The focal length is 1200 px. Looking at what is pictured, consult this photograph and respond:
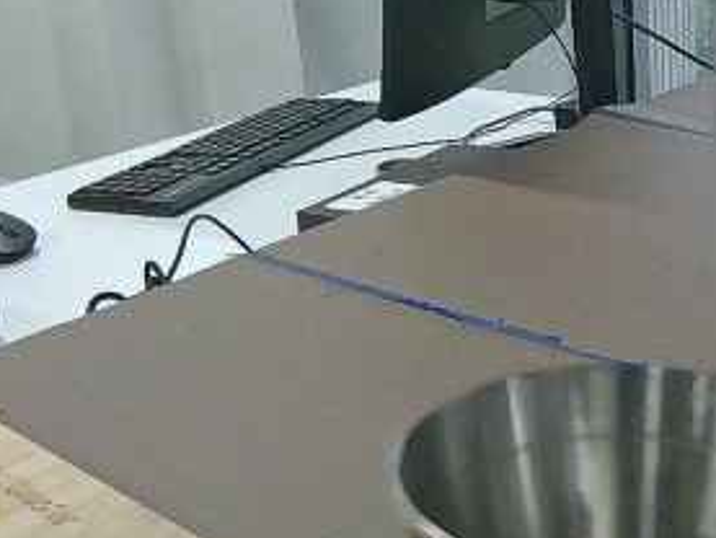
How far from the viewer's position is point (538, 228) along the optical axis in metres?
0.810

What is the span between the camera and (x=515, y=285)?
28.31 inches

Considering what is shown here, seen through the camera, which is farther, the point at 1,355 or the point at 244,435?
the point at 1,355

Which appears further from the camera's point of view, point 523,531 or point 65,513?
point 65,513

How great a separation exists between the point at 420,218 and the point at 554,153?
182mm

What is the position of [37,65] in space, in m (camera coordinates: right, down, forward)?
(-0.716, -0.460, 2.837)

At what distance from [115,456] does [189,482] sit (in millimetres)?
48

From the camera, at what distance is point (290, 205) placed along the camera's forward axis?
4.160ft

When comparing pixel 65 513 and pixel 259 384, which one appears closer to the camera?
pixel 65 513

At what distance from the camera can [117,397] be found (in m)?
0.636

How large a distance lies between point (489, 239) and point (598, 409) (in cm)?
62.5

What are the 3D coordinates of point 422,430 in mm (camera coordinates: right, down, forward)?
(9, 23, 170)

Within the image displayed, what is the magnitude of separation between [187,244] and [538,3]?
420 mm

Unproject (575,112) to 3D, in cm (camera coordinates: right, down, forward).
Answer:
(25.1, -18.2, 137.3)

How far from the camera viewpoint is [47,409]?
2.074ft

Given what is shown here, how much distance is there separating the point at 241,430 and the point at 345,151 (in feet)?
2.931

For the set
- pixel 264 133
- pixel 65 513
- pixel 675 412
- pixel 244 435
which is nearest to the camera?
pixel 675 412

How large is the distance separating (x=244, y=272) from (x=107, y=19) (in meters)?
2.003

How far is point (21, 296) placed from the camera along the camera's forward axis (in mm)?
1096

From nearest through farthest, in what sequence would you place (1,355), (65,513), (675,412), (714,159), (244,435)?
(675,412), (65,513), (244,435), (1,355), (714,159)

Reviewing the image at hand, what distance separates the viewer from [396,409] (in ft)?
1.922

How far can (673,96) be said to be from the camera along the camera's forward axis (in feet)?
3.710

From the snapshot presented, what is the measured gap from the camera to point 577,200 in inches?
33.94
